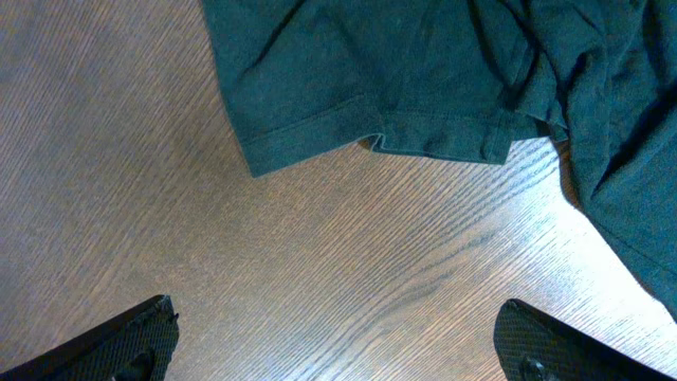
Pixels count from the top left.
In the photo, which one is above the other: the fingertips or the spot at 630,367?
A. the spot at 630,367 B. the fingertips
B
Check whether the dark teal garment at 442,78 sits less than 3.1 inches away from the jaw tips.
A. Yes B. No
B
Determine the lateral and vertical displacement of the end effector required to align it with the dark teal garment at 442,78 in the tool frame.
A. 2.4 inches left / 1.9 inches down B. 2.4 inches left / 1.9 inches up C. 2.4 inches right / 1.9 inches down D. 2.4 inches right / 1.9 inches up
D
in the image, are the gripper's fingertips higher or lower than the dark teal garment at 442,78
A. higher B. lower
B
